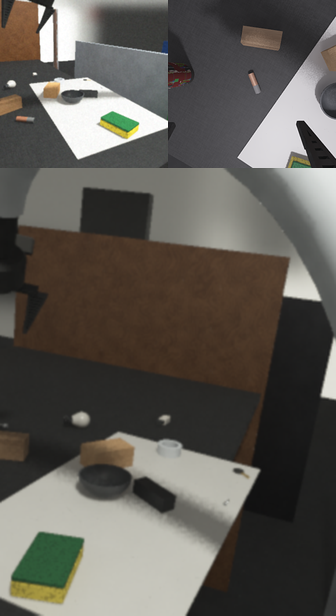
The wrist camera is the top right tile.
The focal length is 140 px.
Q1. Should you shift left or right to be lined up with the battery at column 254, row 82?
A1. Right

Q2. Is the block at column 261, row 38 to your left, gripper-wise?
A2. No

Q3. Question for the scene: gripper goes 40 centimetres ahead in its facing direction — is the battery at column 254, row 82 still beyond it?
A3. No

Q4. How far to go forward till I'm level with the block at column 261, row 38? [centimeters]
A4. 22.7 centimetres

